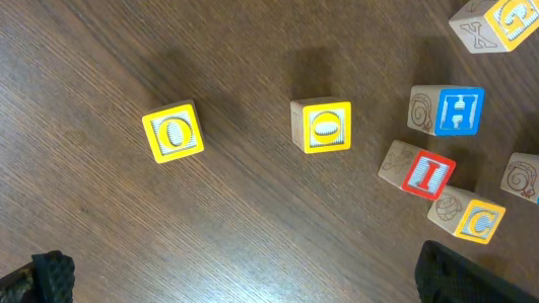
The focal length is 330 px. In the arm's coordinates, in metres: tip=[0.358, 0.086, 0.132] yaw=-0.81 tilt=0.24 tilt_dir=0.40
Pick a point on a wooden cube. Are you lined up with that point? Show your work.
Wooden cube: pixel (503, 14)
Going straight down, the gripper lands at: (215, 154)
Offset right in the image ≈ 0.172 m
Offset up in the image ≈ 0.092 m
Image right, in the arm's axes = (cos(yaw), sin(yaw)) = (cos(-0.81), sin(-0.81)) = (0.689, -0.724)
Image up, in the arm's axes = (-sin(yaw), cos(yaw)) = (0.724, 0.689)
Move = offset right * image right + offset up * image up = 0.172 * (0.689, -0.724) + 0.092 * (0.724, 0.689) = (0.185, -0.061) m
Target = tip + move = (0.358, 0.086) + (0.185, -0.061) = (0.543, 0.025) m
Distance to move = sqrt(0.185^2 + (-0.061)^2) = 0.195 m
Lined up (within 0.02 m)? 0.195 >= 0.02, so no
